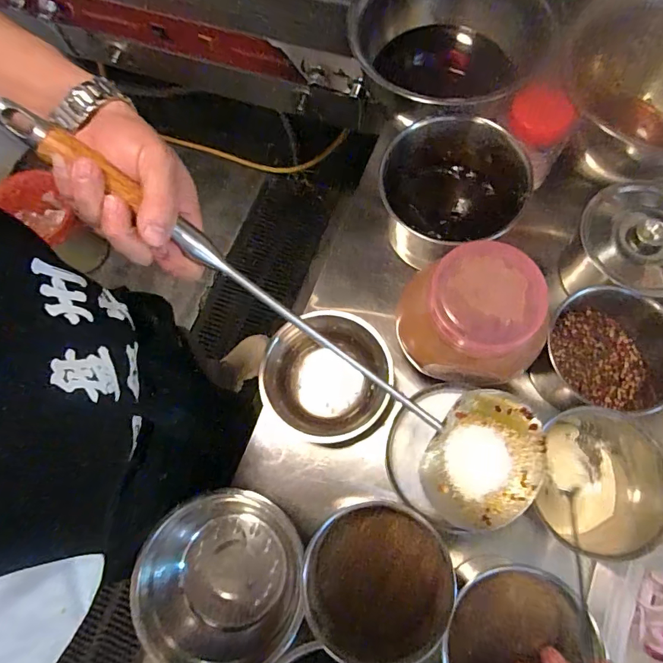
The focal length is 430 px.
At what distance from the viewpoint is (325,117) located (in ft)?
3.086

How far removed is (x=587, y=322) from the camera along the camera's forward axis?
20.70 inches

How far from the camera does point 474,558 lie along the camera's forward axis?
489mm

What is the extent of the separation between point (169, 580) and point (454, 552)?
314 millimetres

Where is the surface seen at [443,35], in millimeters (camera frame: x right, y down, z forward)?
(162, -425, 607)

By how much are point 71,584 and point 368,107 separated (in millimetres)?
865

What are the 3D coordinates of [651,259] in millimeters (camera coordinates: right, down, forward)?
(366, -82, 473)

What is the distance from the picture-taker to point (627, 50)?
0.534 metres

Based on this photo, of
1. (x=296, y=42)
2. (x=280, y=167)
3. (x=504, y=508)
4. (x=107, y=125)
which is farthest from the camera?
(x=280, y=167)

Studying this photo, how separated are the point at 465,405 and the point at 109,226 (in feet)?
1.098

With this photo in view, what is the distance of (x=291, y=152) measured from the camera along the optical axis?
3.824 feet

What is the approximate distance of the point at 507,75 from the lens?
2.055 ft

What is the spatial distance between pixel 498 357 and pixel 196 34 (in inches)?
33.14

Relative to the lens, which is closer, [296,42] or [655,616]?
[655,616]

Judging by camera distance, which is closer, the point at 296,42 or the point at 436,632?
the point at 436,632

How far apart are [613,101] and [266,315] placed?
1.046m

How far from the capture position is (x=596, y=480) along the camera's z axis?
498 millimetres

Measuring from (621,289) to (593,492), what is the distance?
239 mm

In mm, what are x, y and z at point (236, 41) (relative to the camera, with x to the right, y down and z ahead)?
(-179, -551, 822)

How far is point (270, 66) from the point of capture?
0.853m

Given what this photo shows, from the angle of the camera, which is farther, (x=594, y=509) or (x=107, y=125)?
(x=594, y=509)

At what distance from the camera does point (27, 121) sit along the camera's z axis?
0.867ft

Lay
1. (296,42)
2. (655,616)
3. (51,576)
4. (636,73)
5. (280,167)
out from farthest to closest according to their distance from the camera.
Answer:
(280,167), (296,42), (636,73), (655,616), (51,576)
